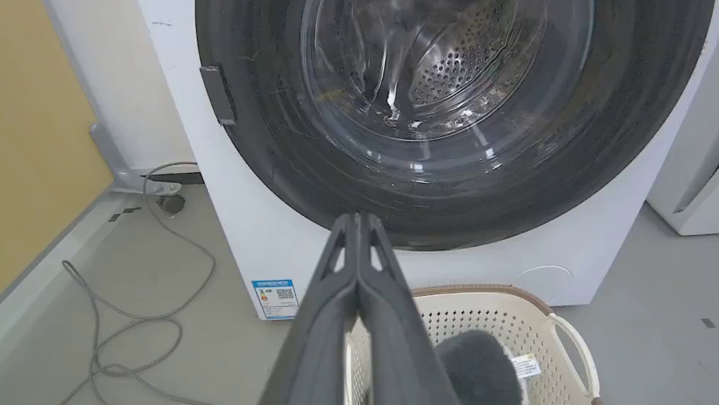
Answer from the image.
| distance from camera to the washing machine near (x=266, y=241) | 54cm |
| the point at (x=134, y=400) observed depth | 60cm |
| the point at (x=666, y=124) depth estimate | 42cm |
